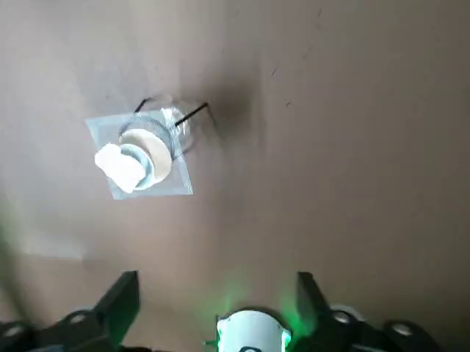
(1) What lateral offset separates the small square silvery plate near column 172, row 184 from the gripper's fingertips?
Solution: Best guess: 8.4 centimeters left.
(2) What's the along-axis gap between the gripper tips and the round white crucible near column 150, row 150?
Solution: About 23.5 centimeters.
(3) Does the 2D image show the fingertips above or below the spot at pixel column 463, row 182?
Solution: In the 2D image, the fingertips are below the spot at pixel column 463, row 182.
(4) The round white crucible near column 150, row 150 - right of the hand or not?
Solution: No.
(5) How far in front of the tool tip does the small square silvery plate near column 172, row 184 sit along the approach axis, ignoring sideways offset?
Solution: That'd be 26.0 centimeters.
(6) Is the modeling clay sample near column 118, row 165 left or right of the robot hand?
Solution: Pretty sure it's left.
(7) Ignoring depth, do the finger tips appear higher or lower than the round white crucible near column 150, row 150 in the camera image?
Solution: In the camera image, the finger tips appear lower than the round white crucible near column 150, row 150.
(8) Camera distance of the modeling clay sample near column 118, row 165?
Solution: 39.4 centimeters or so.
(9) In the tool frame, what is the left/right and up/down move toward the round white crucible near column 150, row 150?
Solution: Move the gripper 10.7 centimeters left and 6.4 centimeters up.
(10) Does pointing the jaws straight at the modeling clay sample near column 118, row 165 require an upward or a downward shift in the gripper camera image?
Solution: Go up.
